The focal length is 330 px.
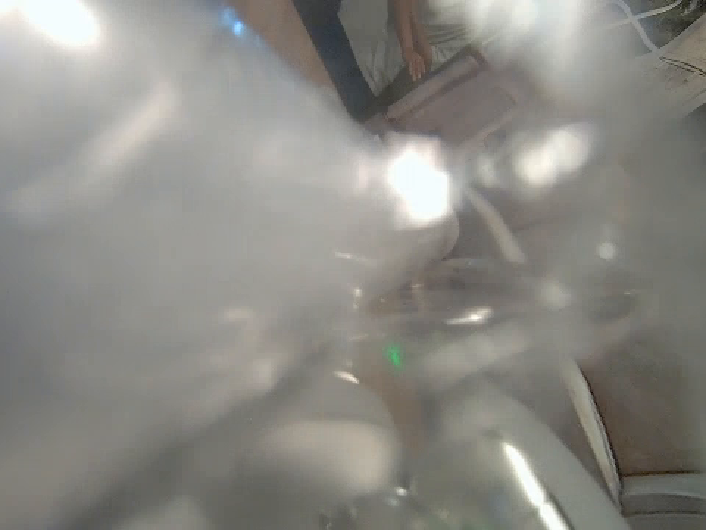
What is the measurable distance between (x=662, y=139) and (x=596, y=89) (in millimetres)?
171

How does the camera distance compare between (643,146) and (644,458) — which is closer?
(644,458)

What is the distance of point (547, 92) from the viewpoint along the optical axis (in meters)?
0.75

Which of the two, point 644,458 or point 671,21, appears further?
point 671,21

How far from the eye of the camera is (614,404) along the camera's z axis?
45.1 centimetres

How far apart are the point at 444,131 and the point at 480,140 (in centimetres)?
11.2

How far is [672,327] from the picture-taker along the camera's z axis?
467 mm

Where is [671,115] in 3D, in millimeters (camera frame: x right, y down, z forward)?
(526, -228, 595)

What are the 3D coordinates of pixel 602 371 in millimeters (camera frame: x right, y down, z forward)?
(341, 137, 473)

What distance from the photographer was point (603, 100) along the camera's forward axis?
67.5 cm

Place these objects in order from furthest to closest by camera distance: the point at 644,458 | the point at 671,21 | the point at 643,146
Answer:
1. the point at 671,21
2. the point at 643,146
3. the point at 644,458

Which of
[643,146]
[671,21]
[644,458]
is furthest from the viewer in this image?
[671,21]

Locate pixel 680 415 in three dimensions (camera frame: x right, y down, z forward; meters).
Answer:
(0.395, 0.170, 0.423)

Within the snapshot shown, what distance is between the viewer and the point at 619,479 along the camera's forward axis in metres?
0.41

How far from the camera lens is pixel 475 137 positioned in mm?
779

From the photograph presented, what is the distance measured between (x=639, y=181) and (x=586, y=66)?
30.4 cm

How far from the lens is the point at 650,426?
42.7cm

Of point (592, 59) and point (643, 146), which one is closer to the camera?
point (643, 146)

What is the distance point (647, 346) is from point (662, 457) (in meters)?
0.13

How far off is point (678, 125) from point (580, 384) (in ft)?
1.42

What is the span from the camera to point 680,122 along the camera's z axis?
581mm

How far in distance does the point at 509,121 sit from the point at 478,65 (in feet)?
0.84

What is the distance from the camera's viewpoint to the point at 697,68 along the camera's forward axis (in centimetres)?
60.8
